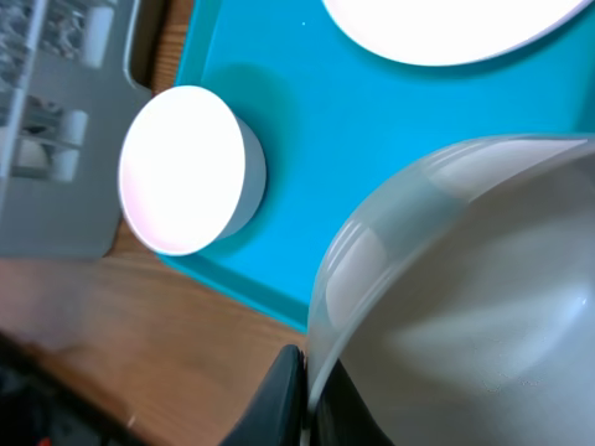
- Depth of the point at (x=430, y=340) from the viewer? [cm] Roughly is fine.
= 13
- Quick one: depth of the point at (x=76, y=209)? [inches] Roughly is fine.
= 14
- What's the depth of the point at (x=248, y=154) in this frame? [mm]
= 267
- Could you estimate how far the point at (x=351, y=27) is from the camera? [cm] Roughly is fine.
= 26
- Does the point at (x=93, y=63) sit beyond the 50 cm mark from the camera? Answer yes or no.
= no
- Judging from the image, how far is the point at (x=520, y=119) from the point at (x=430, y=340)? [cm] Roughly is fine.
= 16
